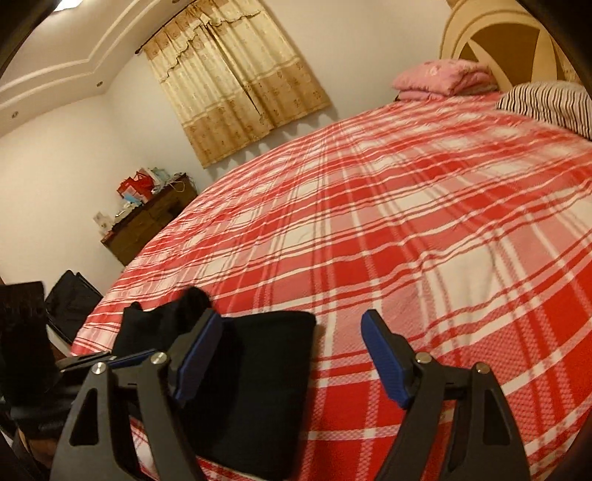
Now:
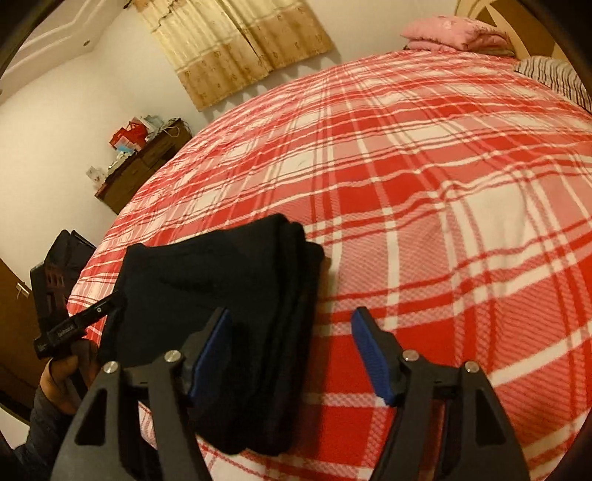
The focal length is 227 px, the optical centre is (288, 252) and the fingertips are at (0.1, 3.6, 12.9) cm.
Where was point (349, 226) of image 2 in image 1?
[343, 297]
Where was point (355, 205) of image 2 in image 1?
[348, 278]
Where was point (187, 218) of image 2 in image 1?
[198, 281]
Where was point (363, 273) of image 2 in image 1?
[353, 337]
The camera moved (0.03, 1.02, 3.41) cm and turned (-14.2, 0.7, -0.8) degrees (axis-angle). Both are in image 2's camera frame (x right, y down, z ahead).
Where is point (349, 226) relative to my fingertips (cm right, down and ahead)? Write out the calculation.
Same point in image 1: (343, 297)
Lens distortion: too large to triangulate
Depth by eye: about 15.6 cm
Right of the camera: about 4.4 cm
Down from the camera: about -1.8 cm
From the fingertips = (right, down, depth) - fingertips = (4.4, -1.8, 15.6) - (0.1, 3.6, 12.9) = (4.3, -5.4, 2.7) cm
Would closing now pinch that exact spot? no
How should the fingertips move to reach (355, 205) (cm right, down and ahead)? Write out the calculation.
Same point in image 1: (348, 278)
Lens distortion: too large to triangulate
Depth by eye: about 16.4 cm
Right of the camera: about 5.1 cm
Down from the camera: about -3.6 cm
From the fingertips = (right, down, depth) - fingertips = (5.1, -3.6, 16.4) - (0.1, 3.6, 12.9) = (5.0, -7.2, 3.5) cm
Would closing now pinch that exact spot? no
